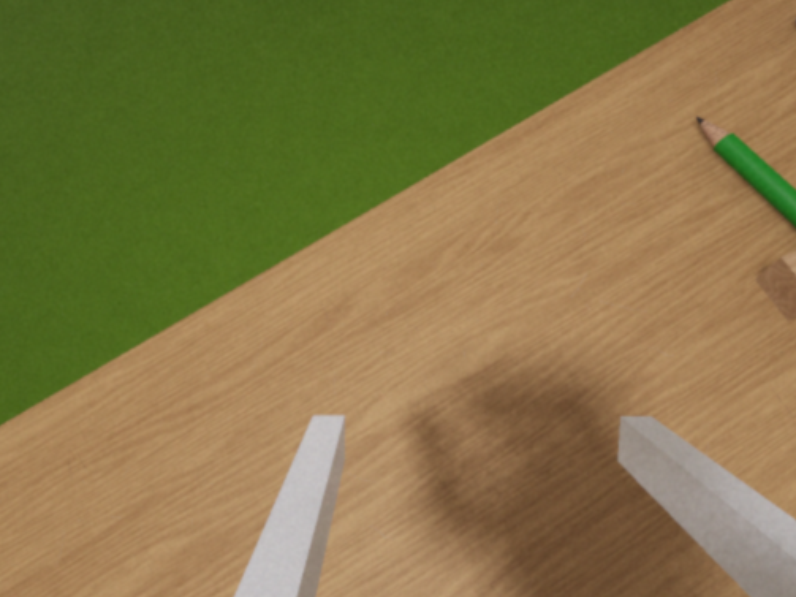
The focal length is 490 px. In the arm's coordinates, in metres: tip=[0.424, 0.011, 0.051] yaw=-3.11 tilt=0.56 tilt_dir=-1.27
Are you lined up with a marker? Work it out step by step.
Marker: at (776, 189)
Spot straight below the gripper: (482, 472)
Error right in the picture ≈ 0.177 m
Error up in the picture ≈ 0.149 m
Picture right, in the arm's axes = (cos(yaw), sin(yaw)) = (cos(-3.11), sin(-3.11)) = (-1.000, -0.032)
Picture up, in the arm's axes = (-sin(yaw), cos(yaw)) = (0.032, -1.000)
Move = error right · picture right + error up · picture up = 0.177 · (-1.000, -0.032) + 0.149 · (0.032, -1.000) = (-0.172, -0.155) m
New position = tip + move = (0.424, 0.011) + (-0.172, -0.155) = (0.252, -0.144) m
Distance to move = √((-0.172)² + (-0.155)²) = 0.232 m
Lined up (within 0.02 m)? 0.232 ≥ 0.02, so no
